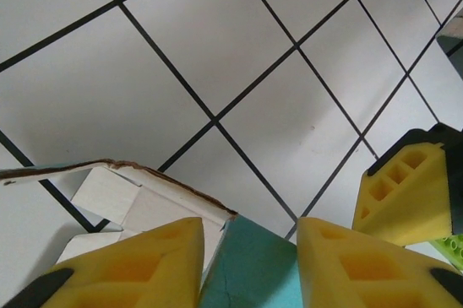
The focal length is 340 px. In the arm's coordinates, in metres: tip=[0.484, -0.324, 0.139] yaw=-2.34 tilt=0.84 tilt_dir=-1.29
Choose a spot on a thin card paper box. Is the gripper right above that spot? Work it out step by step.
Thin card paper box: at (250, 278)
Going straight down, the gripper lands at: (247, 232)
Offset right in the picture ≈ 0.001 m
Offset up in the picture ≈ -0.013 m
Picture right, in the arm's axes = (cos(yaw), sin(yaw)) = (cos(-2.34), sin(-2.34)) = (-0.696, -0.718)
Picture up, in the arm's axes = (-sin(yaw), cos(yaw)) = (0.718, -0.696)
Move = offset right * picture right + offset up * picture up = 0.001 * (-0.696, -0.718) + (-0.013) * (0.718, -0.696) = (-0.010, 0.008) m
Target = tip + move = (0.484, -0.324) + (-0.010, 0.008) = (0.474, -0.316) m
Length of the move = sqrt((-0.010)^2 + 0.008^2) = 0.013 m
Lined up (within 0.02 m)? 0.013 < 0.02, so yes
